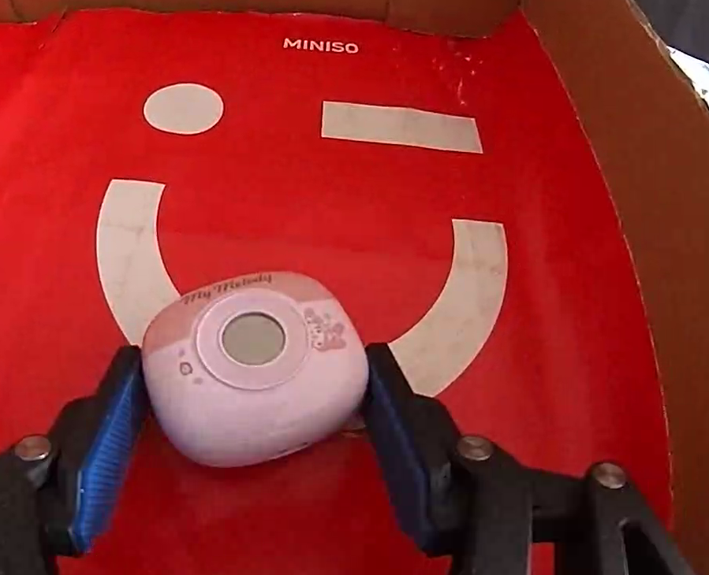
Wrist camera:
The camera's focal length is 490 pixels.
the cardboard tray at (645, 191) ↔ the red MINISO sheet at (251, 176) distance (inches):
5
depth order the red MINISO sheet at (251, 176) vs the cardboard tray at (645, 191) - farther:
red MINISO sheet
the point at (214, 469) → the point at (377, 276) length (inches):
3
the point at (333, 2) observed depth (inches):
8
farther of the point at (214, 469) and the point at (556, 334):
point at (556, 334)
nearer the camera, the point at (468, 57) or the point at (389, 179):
point at (389, 179)
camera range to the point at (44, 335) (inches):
5
